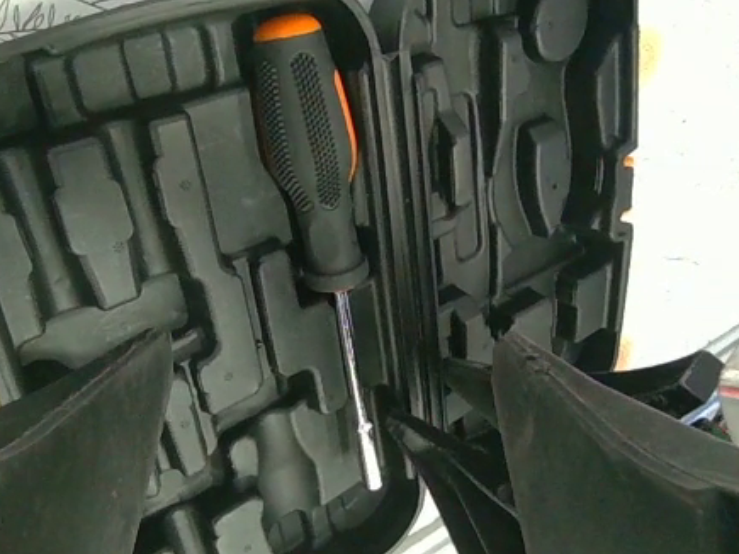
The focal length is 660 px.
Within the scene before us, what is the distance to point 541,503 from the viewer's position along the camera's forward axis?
0.12 meters

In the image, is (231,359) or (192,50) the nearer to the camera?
(192,50)

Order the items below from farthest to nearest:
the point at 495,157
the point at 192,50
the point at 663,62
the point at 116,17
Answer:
the point at 663,62 → the point at 495,157 → the point at 192,50 → the point at 116,17

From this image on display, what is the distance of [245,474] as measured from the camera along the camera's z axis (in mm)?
263

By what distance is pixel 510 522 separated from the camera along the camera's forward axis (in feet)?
0.82

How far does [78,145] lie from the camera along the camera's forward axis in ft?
0.59

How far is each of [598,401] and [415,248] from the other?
6.63 inches

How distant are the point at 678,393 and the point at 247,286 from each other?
0.15 metres

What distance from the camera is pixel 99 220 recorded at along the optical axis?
0.19 meters

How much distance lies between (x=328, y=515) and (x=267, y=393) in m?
0.08

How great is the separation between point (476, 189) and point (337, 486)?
0.15m

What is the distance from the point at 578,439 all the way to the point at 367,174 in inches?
6.17

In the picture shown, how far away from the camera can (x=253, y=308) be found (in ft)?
0.77

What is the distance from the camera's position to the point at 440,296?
0.31m

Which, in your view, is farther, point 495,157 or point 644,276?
point 644,276

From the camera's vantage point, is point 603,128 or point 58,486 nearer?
point 58,486

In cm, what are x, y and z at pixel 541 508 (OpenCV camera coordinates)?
(3.0, 4.0, 11.6)

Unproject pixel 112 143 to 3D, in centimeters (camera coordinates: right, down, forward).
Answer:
(-7.5, -3.9, 18.8)

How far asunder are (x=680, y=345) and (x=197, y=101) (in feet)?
1.44

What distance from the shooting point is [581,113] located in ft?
1.05

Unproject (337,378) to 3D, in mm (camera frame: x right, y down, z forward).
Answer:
(-13, 41, 268)

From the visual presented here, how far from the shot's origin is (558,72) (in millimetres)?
307

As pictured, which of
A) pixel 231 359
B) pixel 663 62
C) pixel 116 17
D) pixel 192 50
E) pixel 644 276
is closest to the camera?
pixel 116 17
